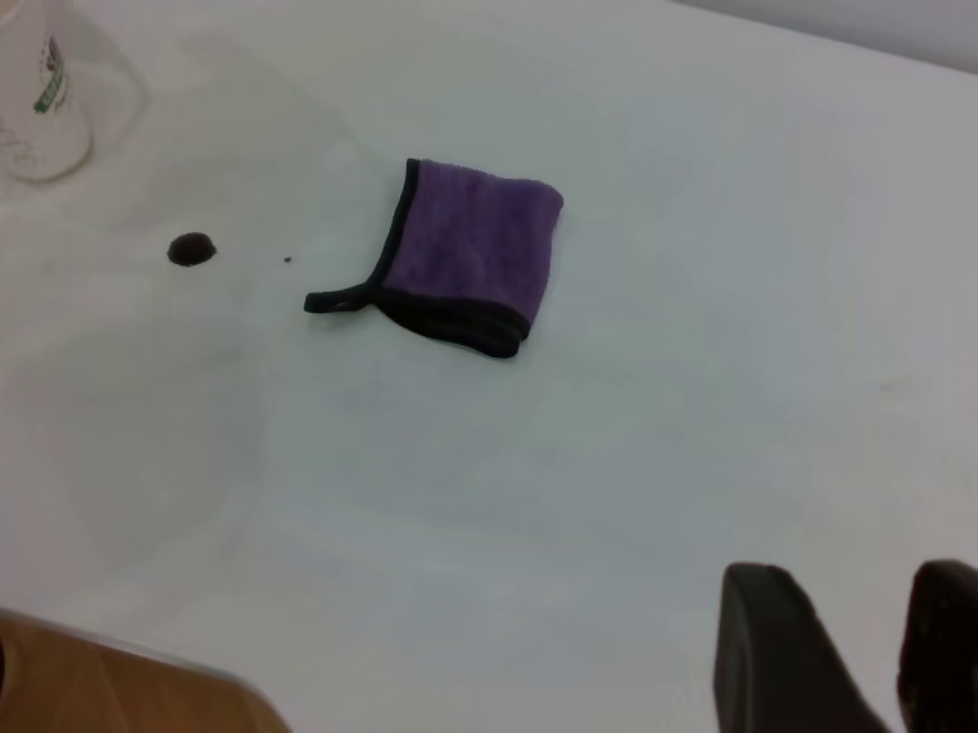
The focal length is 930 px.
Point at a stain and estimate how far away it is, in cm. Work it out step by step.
Location: (191, 249)
Opposite edges: (168, 249), (216, 249)
Apparent span = 216 - 168 = 48 px
Actual span: about 2.8 cm
Depth = focal length * actual span / apparent span = 930 * 2.8 / 48 = 54.2 cm
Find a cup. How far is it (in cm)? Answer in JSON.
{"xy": [48, 93], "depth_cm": 53.8}
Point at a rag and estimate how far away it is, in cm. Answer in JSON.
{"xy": [466, 252], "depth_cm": 57.5}
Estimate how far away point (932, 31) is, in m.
0.73
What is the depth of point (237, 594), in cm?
46.5
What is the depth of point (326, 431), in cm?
51.6
